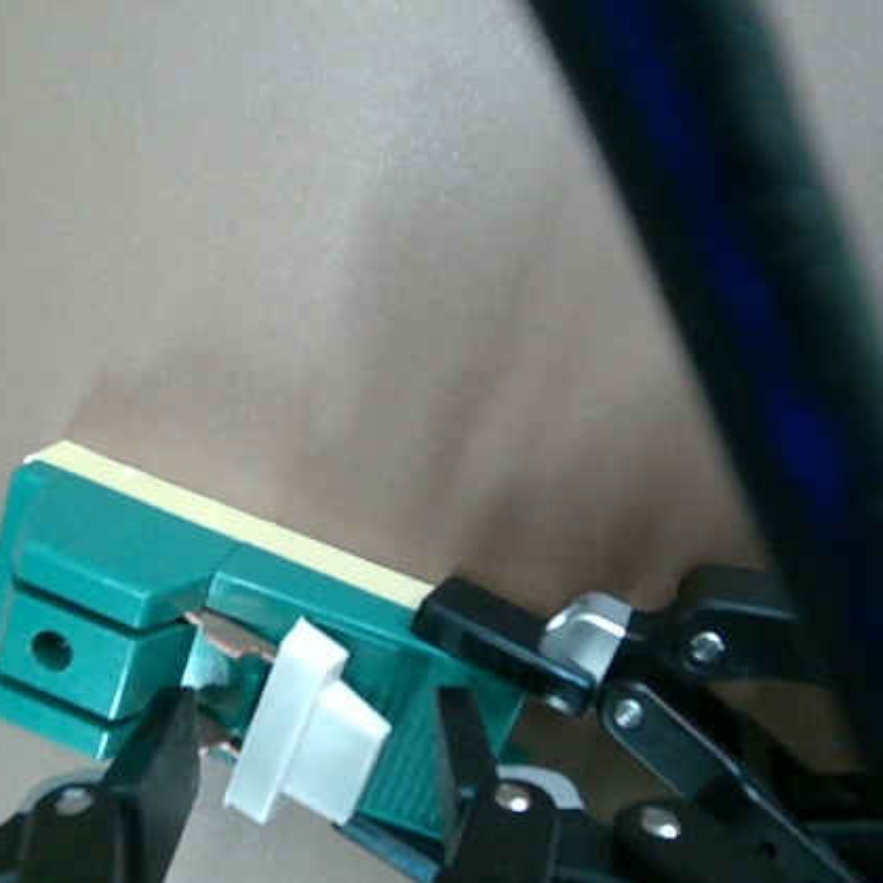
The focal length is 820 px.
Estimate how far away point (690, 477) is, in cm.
17.2
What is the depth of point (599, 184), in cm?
16.2
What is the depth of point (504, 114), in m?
0.162
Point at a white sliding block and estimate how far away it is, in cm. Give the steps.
Pixel: (302, 723)
Edges: (256, 711), (376, 758)
Size in the image = sqrt((376 - 256)**2 + (758 - 711)**2) = 129 px
True size ~ 2.4 cm
Distance from the camera = focal length * true size / size in the image = 820 * 2.4 / 129 = 15.3 cm
